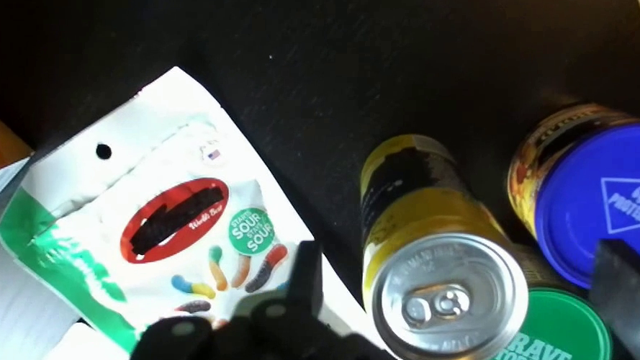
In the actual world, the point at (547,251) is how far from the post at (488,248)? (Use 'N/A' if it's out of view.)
N/A

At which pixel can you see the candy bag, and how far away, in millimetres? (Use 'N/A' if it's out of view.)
(186,227), 322 mm

